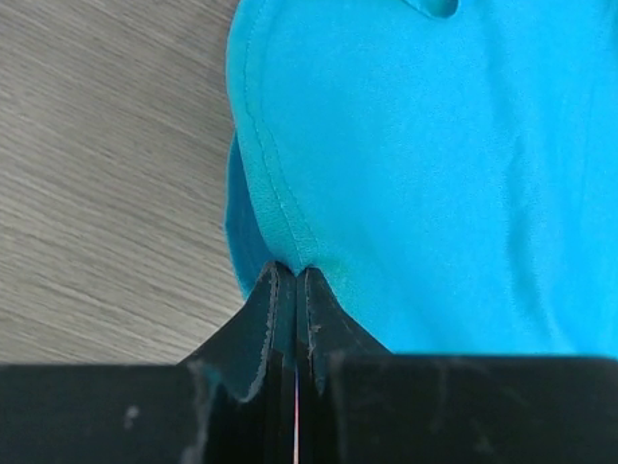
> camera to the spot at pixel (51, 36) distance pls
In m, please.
0.202 metres from the camera.
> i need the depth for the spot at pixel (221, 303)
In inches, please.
Depth: 9.3 inches.
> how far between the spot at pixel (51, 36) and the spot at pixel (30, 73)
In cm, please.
Best guess: 1.7 centimetres.
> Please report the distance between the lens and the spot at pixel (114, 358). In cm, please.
The spot at pixel (114, 358) sits about 23.1 centimetres away.
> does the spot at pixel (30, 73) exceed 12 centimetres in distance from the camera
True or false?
true
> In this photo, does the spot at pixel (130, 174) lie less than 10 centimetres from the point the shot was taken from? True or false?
false
